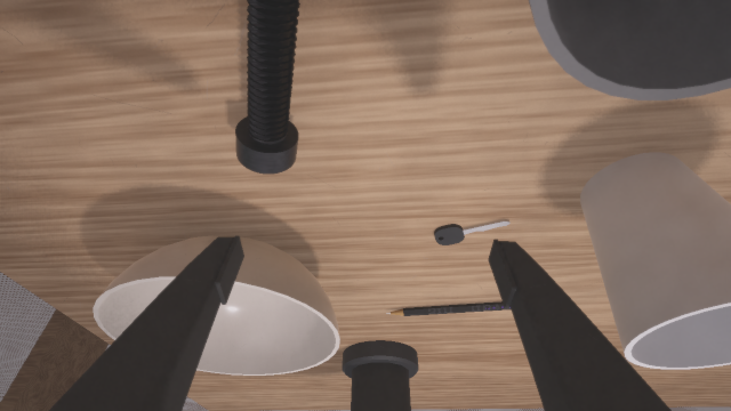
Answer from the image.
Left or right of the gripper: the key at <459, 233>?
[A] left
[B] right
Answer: B
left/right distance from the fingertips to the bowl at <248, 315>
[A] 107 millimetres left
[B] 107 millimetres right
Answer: A
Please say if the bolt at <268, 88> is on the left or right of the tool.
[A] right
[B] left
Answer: B
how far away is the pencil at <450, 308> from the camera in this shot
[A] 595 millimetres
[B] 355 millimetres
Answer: B
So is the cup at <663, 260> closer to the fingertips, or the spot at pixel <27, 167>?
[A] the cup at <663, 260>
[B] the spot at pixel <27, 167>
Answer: A
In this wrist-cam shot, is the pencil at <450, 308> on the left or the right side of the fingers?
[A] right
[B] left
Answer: A
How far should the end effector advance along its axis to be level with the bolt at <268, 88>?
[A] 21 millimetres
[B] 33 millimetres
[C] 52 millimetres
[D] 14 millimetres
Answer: C
